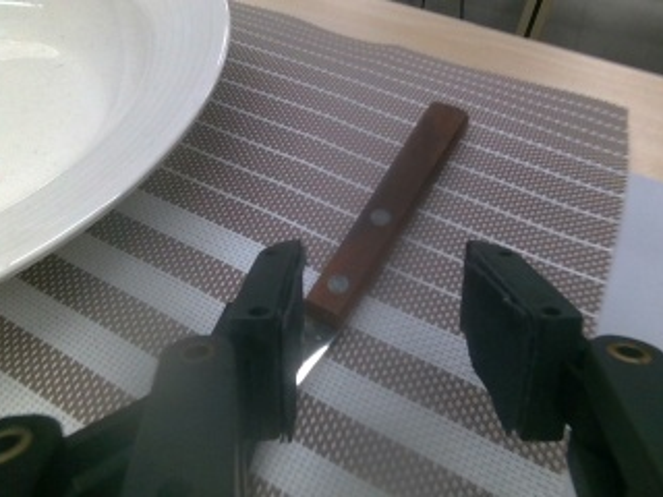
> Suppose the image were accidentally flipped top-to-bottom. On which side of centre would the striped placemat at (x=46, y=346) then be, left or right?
left
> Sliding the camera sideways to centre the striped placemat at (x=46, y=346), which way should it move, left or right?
left
